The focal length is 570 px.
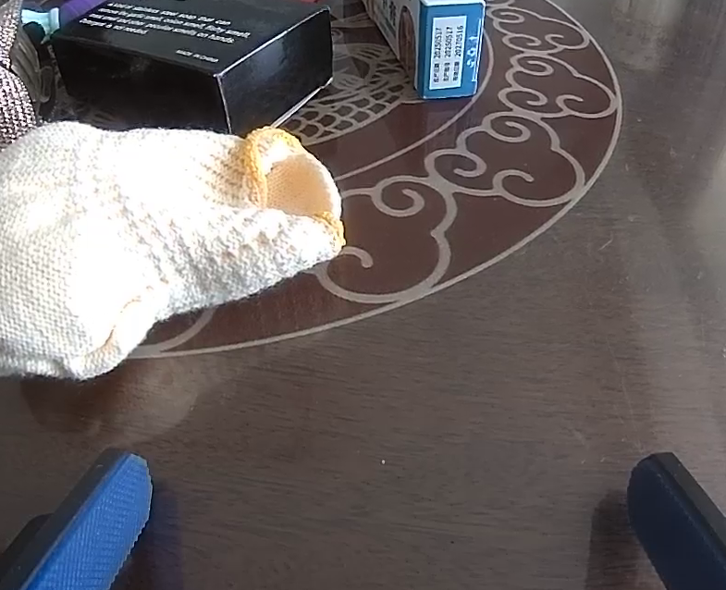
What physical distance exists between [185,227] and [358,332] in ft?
0.161

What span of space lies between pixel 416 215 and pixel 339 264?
2.9 cm

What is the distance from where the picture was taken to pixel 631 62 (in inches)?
9.11

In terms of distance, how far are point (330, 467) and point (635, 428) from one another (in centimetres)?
7.2

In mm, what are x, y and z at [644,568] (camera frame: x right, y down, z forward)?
(59, 58, 101)

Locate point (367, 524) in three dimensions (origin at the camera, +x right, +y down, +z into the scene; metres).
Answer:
(0.001, 0.047, 0.110)

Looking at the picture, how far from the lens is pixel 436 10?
0.173 m

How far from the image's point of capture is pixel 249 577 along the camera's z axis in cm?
10.3

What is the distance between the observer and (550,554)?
10.5 centimetres

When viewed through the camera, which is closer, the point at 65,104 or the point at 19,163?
the point at 19,163

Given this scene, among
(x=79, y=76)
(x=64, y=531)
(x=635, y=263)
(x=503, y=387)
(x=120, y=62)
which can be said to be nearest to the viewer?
(x=64, y=531)

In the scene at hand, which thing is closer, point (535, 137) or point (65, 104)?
point (535, 137)

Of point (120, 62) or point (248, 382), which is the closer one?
point (248, 382)

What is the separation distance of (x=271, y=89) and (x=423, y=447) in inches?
4.90

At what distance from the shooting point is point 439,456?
0.392 feet

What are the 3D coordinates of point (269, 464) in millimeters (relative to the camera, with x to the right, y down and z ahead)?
(-20, 37, 119)

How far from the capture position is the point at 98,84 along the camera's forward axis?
192 mm

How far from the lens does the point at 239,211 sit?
0.420ft

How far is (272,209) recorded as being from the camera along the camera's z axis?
134 mm

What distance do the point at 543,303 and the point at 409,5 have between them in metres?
0.118

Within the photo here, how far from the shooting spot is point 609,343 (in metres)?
0.137

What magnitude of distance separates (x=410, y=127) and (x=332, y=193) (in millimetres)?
65

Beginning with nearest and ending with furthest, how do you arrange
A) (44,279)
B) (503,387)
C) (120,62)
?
(44,279) → (503,387) → (120,62)
